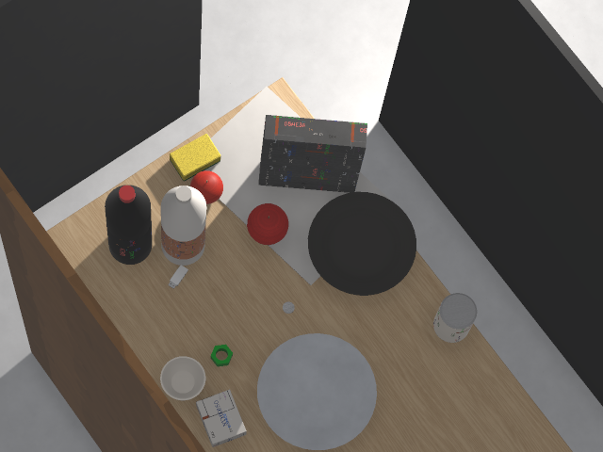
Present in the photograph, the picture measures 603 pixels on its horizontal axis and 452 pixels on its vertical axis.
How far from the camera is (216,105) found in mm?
4966

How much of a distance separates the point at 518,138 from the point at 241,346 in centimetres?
77.1

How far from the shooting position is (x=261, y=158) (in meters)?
3.94

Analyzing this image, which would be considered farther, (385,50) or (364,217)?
(385,50)

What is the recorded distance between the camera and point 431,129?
467.4cm

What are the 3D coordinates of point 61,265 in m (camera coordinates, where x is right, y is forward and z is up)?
(-0.416, 3.441, -0.068)

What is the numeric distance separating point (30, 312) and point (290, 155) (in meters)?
0.73

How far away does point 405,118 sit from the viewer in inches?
188.57

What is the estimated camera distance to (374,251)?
13.245 ft

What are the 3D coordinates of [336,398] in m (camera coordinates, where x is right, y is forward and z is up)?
(0.070, 3.937, -0.343)

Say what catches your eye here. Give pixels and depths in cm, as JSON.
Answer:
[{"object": "box", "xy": [220, 418], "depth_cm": 388.2}, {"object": "can", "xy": [455, 317], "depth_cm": 389.5}]

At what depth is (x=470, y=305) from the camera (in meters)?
3.90

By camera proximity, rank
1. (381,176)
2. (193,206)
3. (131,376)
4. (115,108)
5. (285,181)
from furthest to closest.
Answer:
(381,176)
(115,108)
(285,181)
(193,206)
(131,376)

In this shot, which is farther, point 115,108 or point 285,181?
point 115,108

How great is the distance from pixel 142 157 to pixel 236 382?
1.11 meters

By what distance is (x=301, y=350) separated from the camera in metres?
3.96

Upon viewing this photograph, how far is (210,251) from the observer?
402.3cm

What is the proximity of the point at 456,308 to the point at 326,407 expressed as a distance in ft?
1.06
